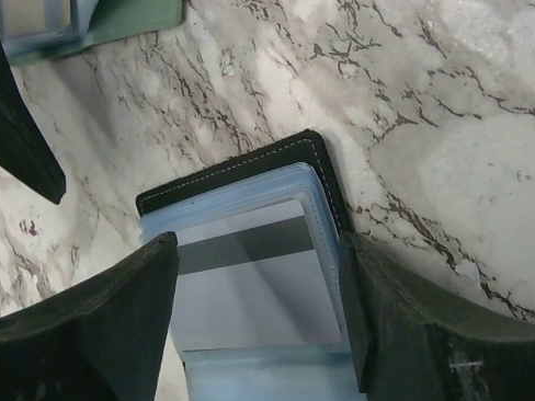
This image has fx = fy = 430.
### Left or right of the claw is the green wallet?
Left

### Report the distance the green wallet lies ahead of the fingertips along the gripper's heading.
0.112 meters

